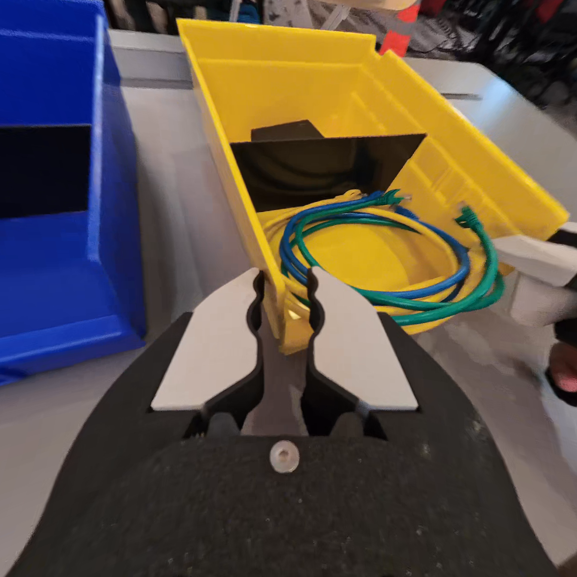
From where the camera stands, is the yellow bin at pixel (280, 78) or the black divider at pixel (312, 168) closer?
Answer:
the black divider
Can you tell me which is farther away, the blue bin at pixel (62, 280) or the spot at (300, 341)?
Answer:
the blue bin at pixel (62, 280)
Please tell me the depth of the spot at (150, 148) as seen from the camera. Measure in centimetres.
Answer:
roughly 28.1 centimeters
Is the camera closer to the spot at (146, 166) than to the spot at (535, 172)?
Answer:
yes
